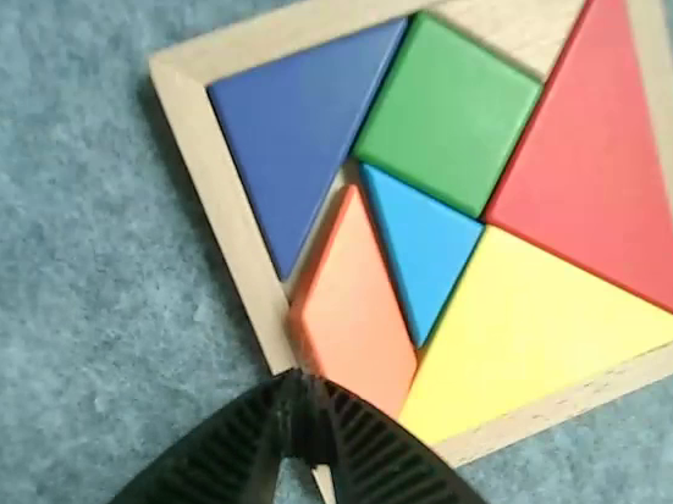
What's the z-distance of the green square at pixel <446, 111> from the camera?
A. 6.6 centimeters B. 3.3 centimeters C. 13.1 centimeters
C. 13.1 centimeters

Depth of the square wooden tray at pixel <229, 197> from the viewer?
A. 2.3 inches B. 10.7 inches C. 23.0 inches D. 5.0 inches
D. 5.0 inches

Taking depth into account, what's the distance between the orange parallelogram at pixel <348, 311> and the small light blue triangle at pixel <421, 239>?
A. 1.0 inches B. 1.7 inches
A. 1.0 inches

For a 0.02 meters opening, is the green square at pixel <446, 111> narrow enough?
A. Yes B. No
B. No

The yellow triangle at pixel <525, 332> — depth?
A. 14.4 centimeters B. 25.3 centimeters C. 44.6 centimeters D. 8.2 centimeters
A. 14.4 centimeters

